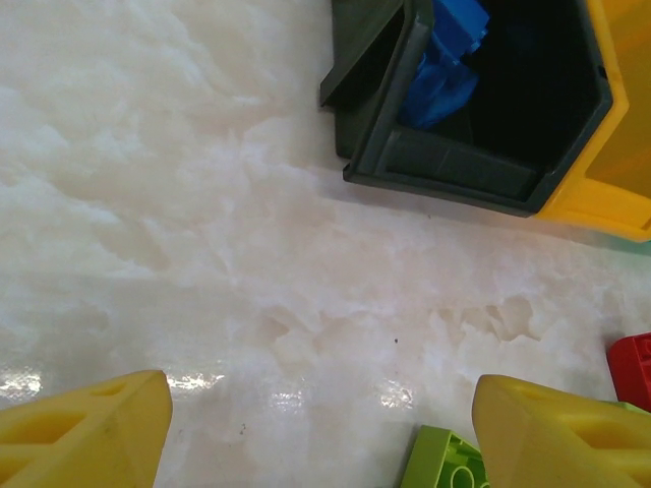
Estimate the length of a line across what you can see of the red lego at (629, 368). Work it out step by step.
Physical span ≈ 4.0 cm
Edges: (629, 338), (629, 402)
Span in pixels = 402 − 338 = 64 px
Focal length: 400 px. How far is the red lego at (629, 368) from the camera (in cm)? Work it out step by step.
Distance = focal length × physical span / span in pixels = 400 × 4.0 / 64 = 25.0 cm
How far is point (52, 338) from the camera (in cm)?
13.3
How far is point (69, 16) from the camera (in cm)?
16.4
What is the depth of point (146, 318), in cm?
14.8
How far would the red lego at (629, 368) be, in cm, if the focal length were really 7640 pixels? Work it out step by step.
Distance = focal length × physical span / span in pixels = 7640 × 4.0 / 64 = 477.5 cm
